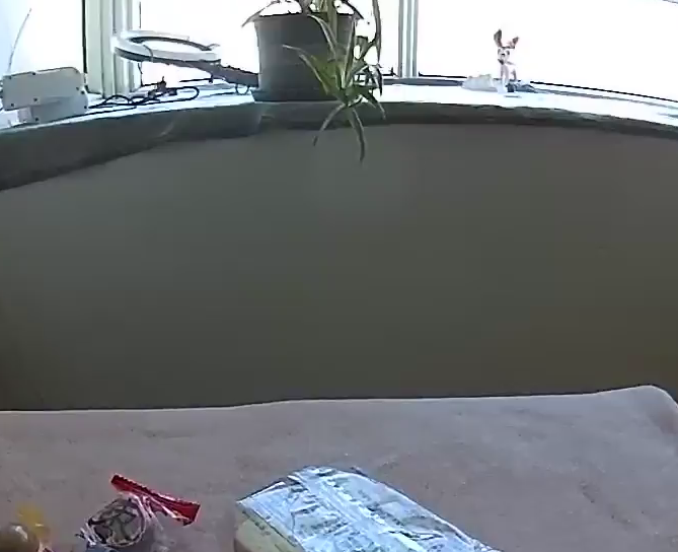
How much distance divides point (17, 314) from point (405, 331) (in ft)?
1.808

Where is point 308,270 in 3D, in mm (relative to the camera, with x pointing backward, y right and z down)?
(-800, -39, -8)

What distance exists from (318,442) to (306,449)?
0.011 m

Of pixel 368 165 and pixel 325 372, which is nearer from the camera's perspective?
pixel 368 165

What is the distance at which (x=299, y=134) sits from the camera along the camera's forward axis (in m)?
0.758

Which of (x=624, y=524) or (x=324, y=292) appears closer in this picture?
(x=624, y=524)

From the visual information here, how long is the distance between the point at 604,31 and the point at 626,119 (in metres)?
0.857

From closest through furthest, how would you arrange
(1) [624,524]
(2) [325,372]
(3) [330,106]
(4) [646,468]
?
(1) [624,524] → (4) [646,468] → (3) [330,106] → (2) [325,372]

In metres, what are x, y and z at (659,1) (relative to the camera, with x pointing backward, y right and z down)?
(-1.401, 0.821, -0.770)

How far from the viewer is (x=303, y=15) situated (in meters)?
0.738

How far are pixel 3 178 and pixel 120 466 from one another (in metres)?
0.566

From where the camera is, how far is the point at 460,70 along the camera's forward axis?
147.0 centimetres

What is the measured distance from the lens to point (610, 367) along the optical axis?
85.7 cm

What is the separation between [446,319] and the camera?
82.3 centimetres

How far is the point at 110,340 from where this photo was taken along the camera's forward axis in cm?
82.1

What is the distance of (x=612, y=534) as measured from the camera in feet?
0.986

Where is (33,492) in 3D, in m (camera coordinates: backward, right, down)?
(-0.349, -0.199, 0.130)

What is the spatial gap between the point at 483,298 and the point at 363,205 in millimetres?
203

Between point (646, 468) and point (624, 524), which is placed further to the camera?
point (646, 468)

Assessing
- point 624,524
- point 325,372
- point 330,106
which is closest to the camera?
point 624,524

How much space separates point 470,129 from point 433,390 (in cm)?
35.7

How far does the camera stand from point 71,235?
2.580ft

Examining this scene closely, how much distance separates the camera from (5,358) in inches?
32.91
